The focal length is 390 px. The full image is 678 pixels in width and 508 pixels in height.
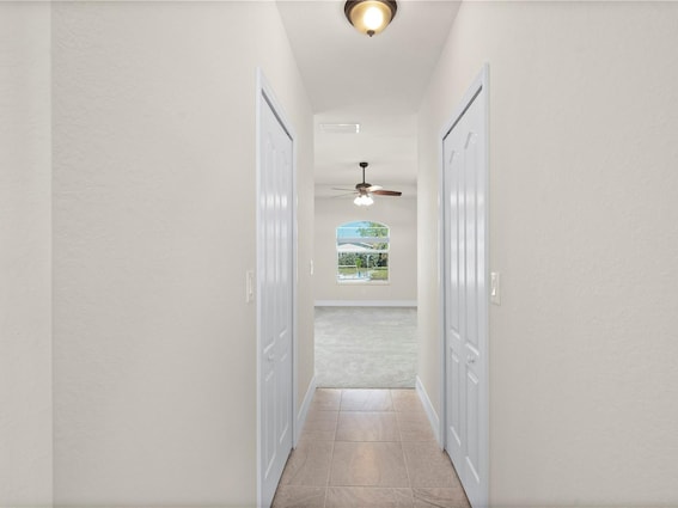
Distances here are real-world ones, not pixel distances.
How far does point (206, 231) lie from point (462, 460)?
1.90 m

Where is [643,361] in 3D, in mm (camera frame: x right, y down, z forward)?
(607, 214, 749)

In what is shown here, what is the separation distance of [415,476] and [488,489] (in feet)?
2.23

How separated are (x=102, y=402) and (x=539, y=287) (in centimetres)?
117

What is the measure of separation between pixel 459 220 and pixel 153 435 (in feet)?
5.76

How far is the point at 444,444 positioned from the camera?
2.56 meters

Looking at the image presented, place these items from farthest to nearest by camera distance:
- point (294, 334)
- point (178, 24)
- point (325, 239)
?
point (325, 239), point (294, 334), point (178, 24)

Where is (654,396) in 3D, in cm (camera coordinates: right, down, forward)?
(61, 27, 72)

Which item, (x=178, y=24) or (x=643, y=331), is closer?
(x=643, y=331)

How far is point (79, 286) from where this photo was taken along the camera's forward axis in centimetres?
70

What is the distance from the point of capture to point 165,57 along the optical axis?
38.5 inches

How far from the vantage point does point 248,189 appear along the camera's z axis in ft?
5.37

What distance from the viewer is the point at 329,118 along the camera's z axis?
400 cm

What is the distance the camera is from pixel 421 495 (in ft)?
6.88

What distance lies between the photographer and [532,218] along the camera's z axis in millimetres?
1227

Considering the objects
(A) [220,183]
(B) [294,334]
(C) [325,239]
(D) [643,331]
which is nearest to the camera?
(D) [643,331]

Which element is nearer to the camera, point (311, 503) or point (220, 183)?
point (220, 183)

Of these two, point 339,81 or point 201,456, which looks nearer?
point 201,456

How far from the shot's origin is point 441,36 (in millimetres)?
2376

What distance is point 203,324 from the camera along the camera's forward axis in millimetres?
1204

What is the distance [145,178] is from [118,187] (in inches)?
3.8

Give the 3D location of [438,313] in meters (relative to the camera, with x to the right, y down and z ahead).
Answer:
(0.69, 0.41, 2.66)

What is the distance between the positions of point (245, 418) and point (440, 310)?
1.48 meters
